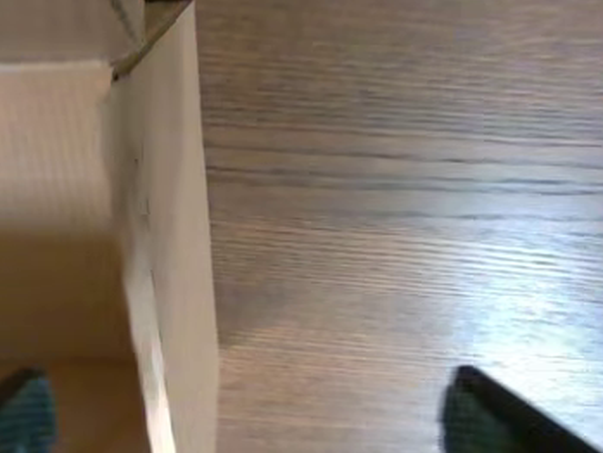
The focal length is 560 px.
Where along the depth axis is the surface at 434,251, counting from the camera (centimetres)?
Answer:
20.4 centimetres
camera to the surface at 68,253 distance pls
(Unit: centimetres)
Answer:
19.2 centimetres
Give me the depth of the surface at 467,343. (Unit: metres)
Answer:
0.225 metres
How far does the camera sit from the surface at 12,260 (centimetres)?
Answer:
19.2 centimetres
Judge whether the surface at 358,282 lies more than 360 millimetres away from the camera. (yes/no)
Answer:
No
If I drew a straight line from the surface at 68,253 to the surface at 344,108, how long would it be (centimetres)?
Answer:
10.8 centimetres
